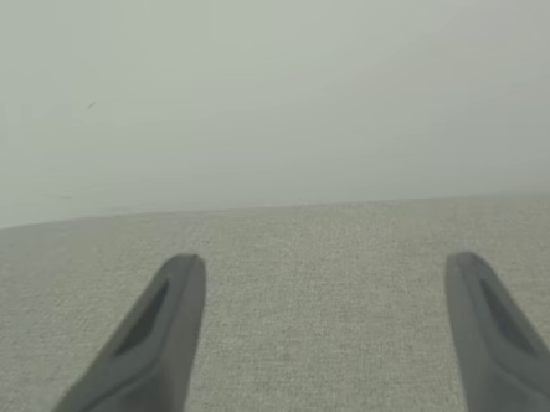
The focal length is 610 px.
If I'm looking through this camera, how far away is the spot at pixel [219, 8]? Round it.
roughly 64 centimeters

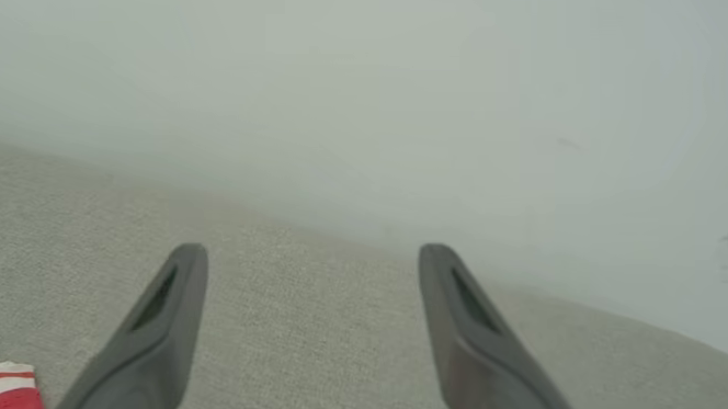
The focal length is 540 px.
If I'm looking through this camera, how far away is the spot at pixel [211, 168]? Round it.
roughly 66 centimeters

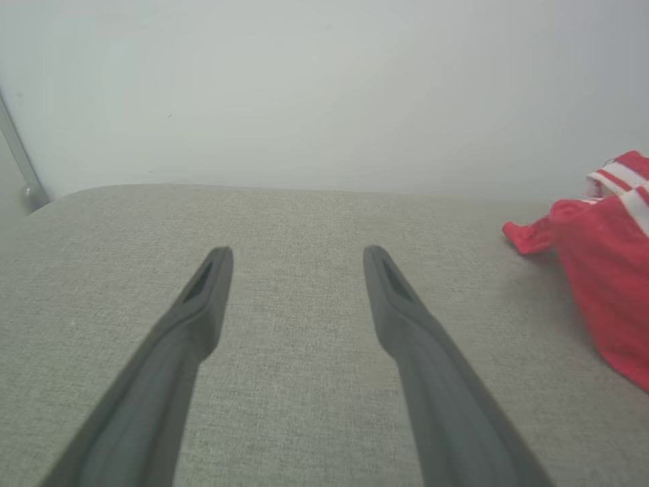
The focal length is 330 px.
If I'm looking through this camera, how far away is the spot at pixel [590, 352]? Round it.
roughly 23 centimeters

